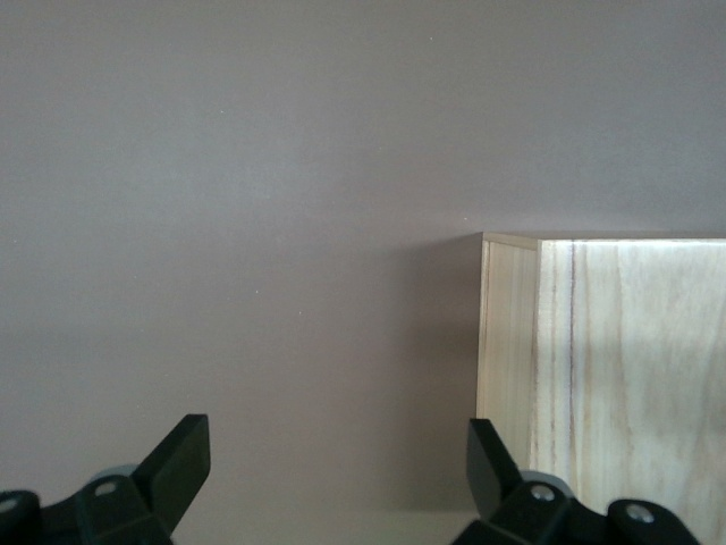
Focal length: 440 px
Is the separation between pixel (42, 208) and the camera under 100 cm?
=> yep
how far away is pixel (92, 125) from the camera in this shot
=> It's about 58.3 cm away.
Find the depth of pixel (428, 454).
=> Maybe 63.4 cm.
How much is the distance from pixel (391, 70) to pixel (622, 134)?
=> Roughly 31.4 cm.
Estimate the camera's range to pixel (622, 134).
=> Its depth is about 57.3 cm.
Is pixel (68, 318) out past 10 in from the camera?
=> yep
